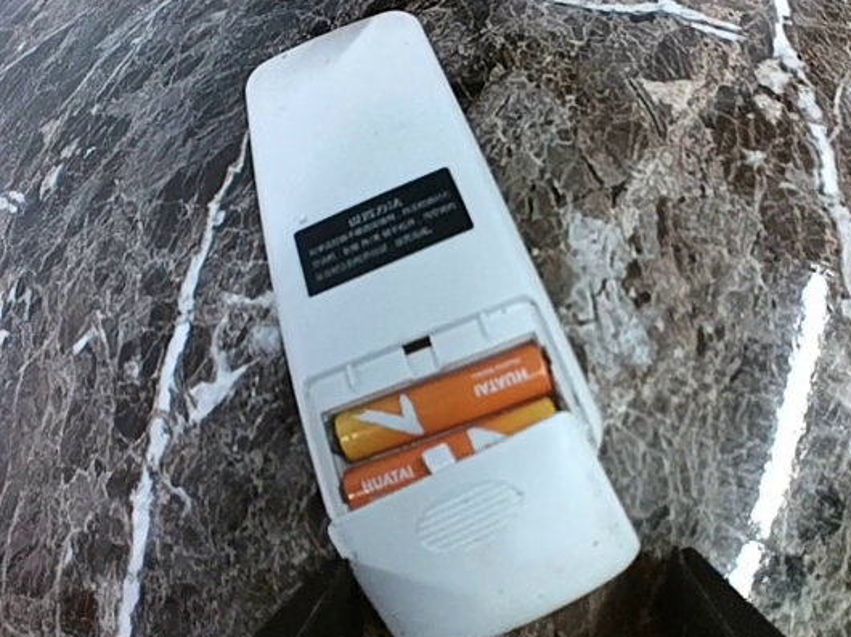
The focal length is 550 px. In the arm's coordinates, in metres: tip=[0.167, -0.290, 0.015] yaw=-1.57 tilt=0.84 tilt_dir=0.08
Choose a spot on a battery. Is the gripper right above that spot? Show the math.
Battery: pixel (511, 377)
Spot straight below the gripper: (513, 582)
Error right in the image ≈ 0.000 m
Error up in the image ≈ 0.038 m
Image right, in the arm's axes = (cos(yaw), sin(yaw)) = (cos(-1.57), sin(-1.57)) = (0.001, -1.000)
Image up, in the arm's axes = (-sin(yaw), cos(yaw)) = (1.000, 0.001)
Move = error right · image right + error up · image up = 0.000 · (0.001, -1.000) + 0.038 · (1.000, 0.001) = (0.038, 0.000) m
New position = tip + move = (0.167, -0.290) + (0.038, 0.000) = (0.205, -0.290) m
Length of the move = √(0.038² + 0.000²) = 0.038 m
Lined up (within 0.02 m)? 0.038 ≥ 0.02, so no
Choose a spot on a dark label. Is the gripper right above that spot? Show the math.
Dark label: pixel (411, 217)
Spot straight below the gripper: (513, 582)
Error right in the image ≈ -0.019 m
Error up in the image ≈ 0.072 m
Image right, in the arm's axes = (cos(yaw), sin(yaw)) = (cos(-1.57), sin(-1.57)) = (0.001, -1.000)
Image up, in the arm's axes = (-sin(yaw), cos(yaw)) = (1.000, 0.001)
Move = error right · image right + error up · image up = -0.019 · (0.001, -1.000) + 0.072 · (1.000, 0.001) = (0.072, 0.019) m
New position = tip + move = (0.167, -0.290) + (0.072, 0.019) = (0.239, -0.271) m
Length of the move = √(0.072² + 0.019²) = 0.074 m
Lined up (within 0.02 m)? 0.074 ≥ 0.02, so no
